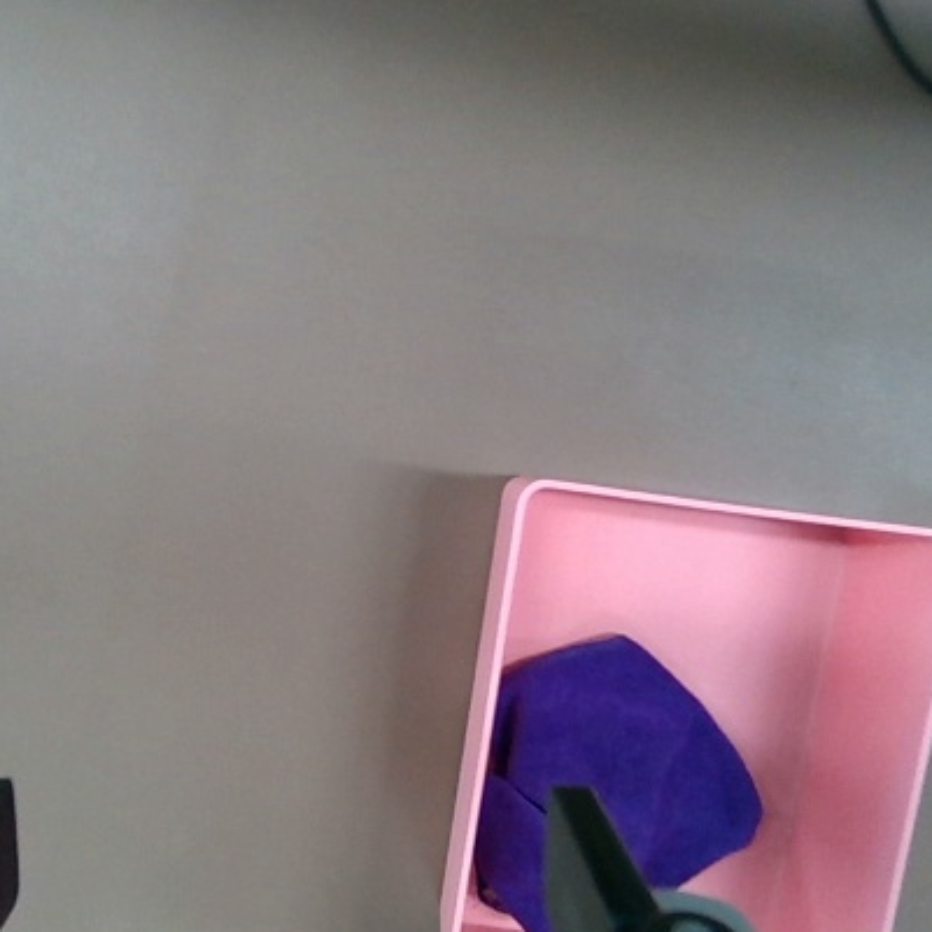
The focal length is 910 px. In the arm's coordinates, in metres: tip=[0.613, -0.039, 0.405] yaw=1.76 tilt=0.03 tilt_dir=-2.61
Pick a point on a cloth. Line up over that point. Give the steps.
Cloth: pixel (625, 765)
Spot straight below the gripper: (334, 516)
Error right in the picture ≈ 0.177 m
Error up in the picture ≈ -0.153 m
Picture right, in the arm's axes = (cos(yaw), sin(yaw)) = (cos(1.76), sin(1.76)) = (-0.188, 0.982)
Picture up, in the arm's axes = (-sin(yaw), cos(yaw)) = (-0.982, -0.188)
Move = error right × picture right + error up × picture up = 0.177 × (-0.188, 0.982) + (-0.153) × (-0.982, -0.188) = (0.117, 0.203) m
New position = tip + move = (0.613, -0.039) + (0.117, 0.203) = (0.730, 0.164) m
Length of the move = √(0.117² + 0.203²) = 0.234 m
Lined up already (within 0.02 m)? 0.234 ≥ 0.02, so no
